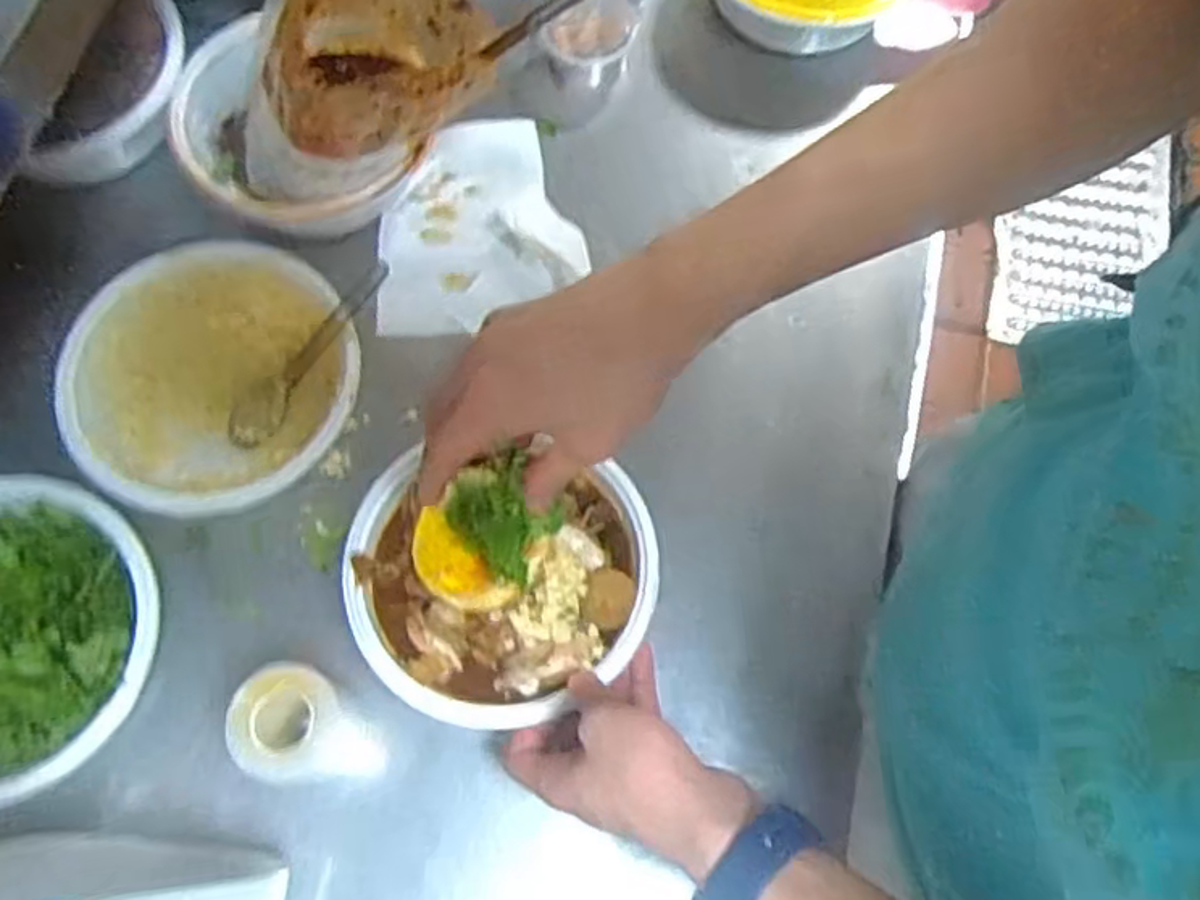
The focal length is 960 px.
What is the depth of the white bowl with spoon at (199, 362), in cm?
58.1
